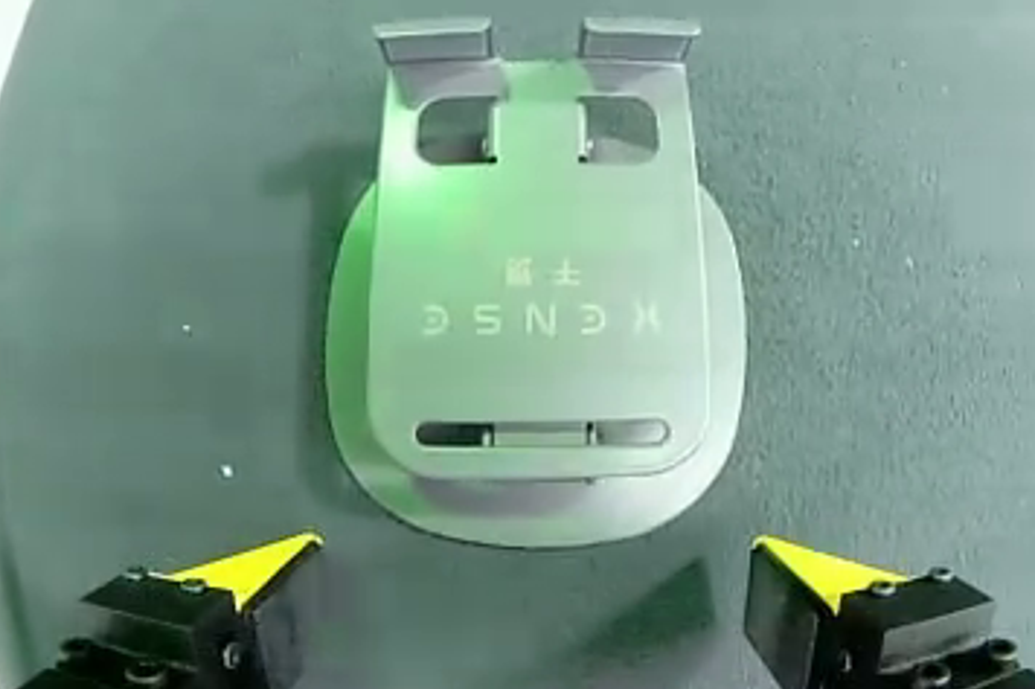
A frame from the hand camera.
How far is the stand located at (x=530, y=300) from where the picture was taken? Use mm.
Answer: It's about 103 mm away.
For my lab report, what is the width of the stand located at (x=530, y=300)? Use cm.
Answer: My estimate is 8.4 cm.
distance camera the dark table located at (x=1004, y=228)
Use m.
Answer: The depth is 0.126 m.
